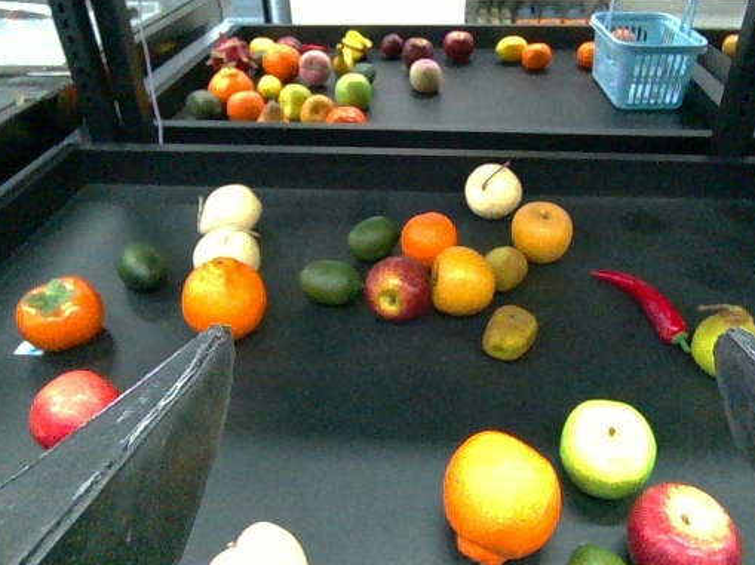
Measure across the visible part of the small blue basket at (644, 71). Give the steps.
Actual span ≈ 26.5 cm
Opposite edges: (594, 48), (707, 45)
Span in pixels = √((707 − 594)² + (48 − 45)²) = 113 px
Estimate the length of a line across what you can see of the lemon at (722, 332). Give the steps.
Actual span ≈ 7.6 cm
Opposite edges: (692, 358), (747, 312)
Span in pixels = √((747 − 692)² + (358 − 312)²) = 72 px
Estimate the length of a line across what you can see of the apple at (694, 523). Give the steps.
Actual span ≈ 7.9 cm
Opposite edges: (628, 523), (734, 523)
Span in pixels = 734 − 628 = 106 px
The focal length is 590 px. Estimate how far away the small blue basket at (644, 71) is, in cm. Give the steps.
Distance from the camera = focal length × actual span ÷ span in pixels = 590 × 26.5 ÷ 113 = 138.4 cm
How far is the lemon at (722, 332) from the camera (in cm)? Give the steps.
Distance from the camera = focal length × actual span ÷ span in pixels = 590 × 7.6 ÷ 72 = 62.3 cm
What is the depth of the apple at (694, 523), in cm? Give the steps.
Distance from the camera = focal length × actual span ÷ span in pixels = 590 × 7.9 ÷ 106 = 44.0 cm
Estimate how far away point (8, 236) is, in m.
0.847
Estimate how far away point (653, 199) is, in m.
0.985
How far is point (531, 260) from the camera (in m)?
0.834
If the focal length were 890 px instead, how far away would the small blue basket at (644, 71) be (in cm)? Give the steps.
Distance from the camera = focal length × actual span ÷ span in pixels = 890 × 26.5 ÷ 113 = 208.7 cm
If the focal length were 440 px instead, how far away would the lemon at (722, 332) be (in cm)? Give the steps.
Distance from the camera = focal length × actual span ÷ span in pixels = 440 × 7.6 ÷ 72 = 46.4 cm
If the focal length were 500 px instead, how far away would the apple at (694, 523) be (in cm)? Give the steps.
Distance from the camera = focal length × actual span ÷ span in pixels = 500 × 7.9 ÷ 106 = 37.3 cm
